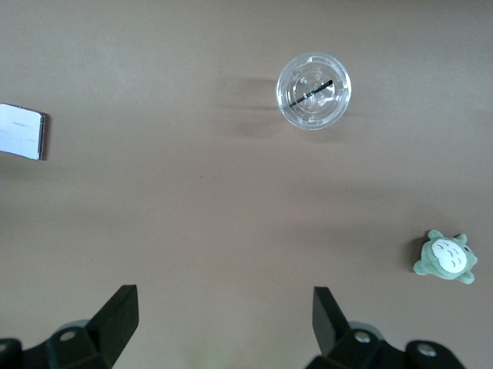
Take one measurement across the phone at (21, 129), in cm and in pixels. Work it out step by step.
True size ≈ 8.5 cm
Opposite edges: (20, 155), (23, 108)
Size in pixels = √((23 - 20)² + (155 - 108)²) = 47 px
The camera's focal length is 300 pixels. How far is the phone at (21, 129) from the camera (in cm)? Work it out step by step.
Depth = focal length × true size / size in pixels = 300 × 8.5 / 47 = 54.3 cm
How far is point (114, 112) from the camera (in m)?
0.533
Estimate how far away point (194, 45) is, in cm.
50.9
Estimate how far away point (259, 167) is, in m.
0.556
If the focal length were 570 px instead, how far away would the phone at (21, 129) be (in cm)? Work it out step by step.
Depth = focal length × true size / size in pixels = 570 × 8.5 / 47 = 103.1 cm
